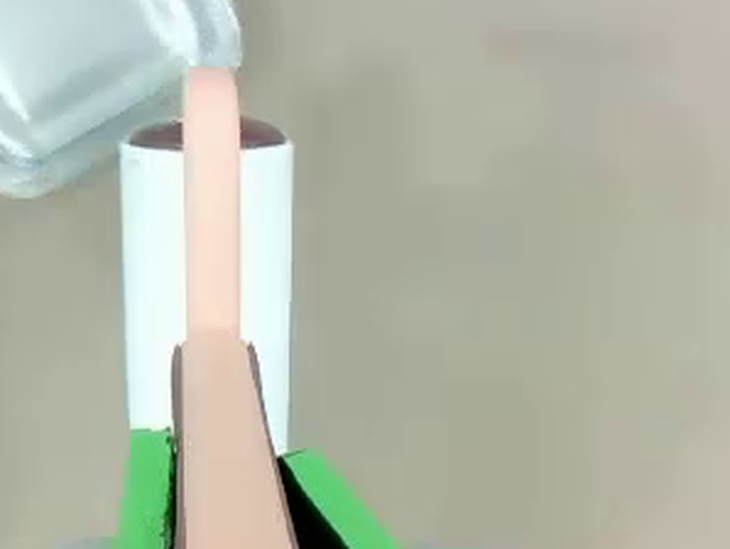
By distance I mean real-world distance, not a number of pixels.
The straight-line distance between the point at <429, 496> and the point at <493, 148> is 185 mm.
Between the beige table at <520, 45> and the point at <706, 383>, the distance is 230 mm.
From the viewpoint of this photo, the point at <37, 317> is 392 mm away.
The distance from the camera to the beige table at <520, 45> is 433 mm.
The estimated depth of the point at <260, 101> from the camera is 403 mm.
